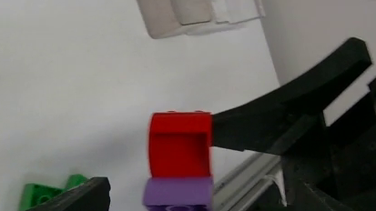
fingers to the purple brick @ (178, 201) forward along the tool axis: 0.6 centimeters
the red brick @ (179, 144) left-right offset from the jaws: left 1.2 centimeters
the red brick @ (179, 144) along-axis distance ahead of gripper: 3.5 centimeters
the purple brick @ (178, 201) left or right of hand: left
